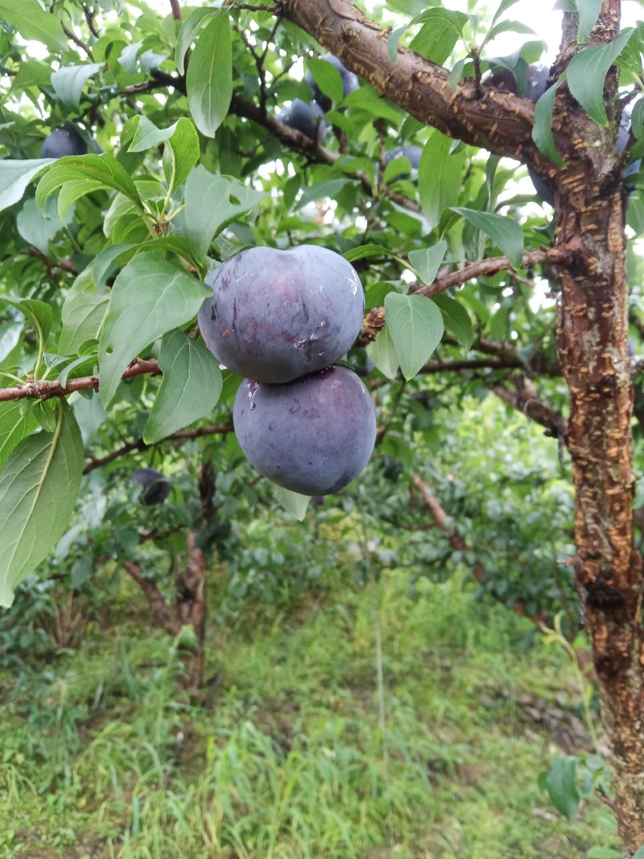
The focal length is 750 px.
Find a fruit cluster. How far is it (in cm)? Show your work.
Pixel: (293, 363)
Edge pixels: (266, 248), (324, 494)
Span in the image = √((324 − 266)² + (494 − 248)²) = 253 px
True span ≈ 10.0 cm
Depth = focal length × true span / span in the image = 750 × 10.0 / 253 = 29.6 cm
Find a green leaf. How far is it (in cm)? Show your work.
Pixel: (143, 313)
Edge pixels: (101, 399), (175, 267)
Span in the image = √((175 − 101)² + (399 − 267)²) = 151 px
True span ≈ 5.2 cm
Depth = focal length × true span / span in the image = 750 × 5.2 / 151 = 25.8 cm
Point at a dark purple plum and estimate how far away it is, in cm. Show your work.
Pixel: (282, 311)
Edge pixels: (202, 329), (363, 295)
Span in the image = √((363 − 202)² + (329 − 295)²) = 165 px
True span ≈ 6.3 cm
Depth = focal length × true span / span in the image = 750 × 6.3 / 165 = 28.6 cm
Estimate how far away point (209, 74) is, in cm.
40.4
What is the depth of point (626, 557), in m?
0.430
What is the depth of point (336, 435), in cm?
31.2
